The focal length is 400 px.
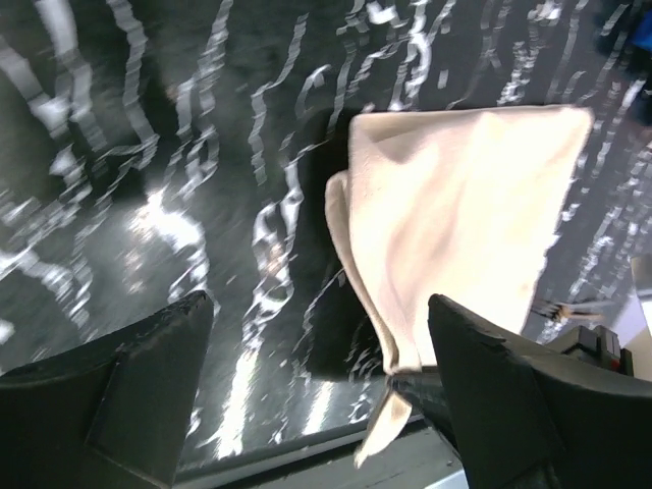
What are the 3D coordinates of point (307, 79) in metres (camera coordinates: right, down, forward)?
(-0.010, -0.084, 0.198)

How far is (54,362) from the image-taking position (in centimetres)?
7.7

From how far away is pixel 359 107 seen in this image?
0.221 metres

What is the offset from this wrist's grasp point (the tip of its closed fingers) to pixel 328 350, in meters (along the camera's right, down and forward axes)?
(0.003, 0.058, 0.149)

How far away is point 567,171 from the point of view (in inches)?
13.62

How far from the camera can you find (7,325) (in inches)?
6.76

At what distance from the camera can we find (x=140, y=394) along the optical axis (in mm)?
89

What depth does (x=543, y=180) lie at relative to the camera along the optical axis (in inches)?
13.32

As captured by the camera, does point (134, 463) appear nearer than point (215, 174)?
Yes

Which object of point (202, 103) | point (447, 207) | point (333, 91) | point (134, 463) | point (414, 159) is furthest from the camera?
point (447, 207)

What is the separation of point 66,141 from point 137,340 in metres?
0.107

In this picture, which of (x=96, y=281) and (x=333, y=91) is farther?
(x=333, y=91)

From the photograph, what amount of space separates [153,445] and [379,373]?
10.95 inches

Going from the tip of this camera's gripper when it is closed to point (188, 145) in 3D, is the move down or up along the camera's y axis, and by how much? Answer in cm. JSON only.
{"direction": "up", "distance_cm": 6.6}

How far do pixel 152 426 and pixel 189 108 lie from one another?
13.2 centimetres

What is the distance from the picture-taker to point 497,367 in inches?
3.56

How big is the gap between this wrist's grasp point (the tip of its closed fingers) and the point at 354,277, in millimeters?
89

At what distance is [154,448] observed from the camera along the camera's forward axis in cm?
9.6

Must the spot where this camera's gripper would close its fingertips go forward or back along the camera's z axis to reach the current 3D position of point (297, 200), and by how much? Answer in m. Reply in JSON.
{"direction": "forward", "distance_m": 0.077}

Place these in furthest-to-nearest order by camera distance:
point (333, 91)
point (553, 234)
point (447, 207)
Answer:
point (553, 234), point (447, 207), point (333, 91)

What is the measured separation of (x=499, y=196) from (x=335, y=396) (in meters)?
0.212

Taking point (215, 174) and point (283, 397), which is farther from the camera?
point (283, 397)

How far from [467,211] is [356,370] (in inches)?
6.16

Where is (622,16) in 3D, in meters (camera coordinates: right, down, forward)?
(0.240, -0.188, 0.319)

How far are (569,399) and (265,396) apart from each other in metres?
0.249

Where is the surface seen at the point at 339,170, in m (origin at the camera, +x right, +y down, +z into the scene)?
(0.007, -0.045, 0.233)

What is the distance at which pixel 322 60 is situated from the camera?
19.7 cm
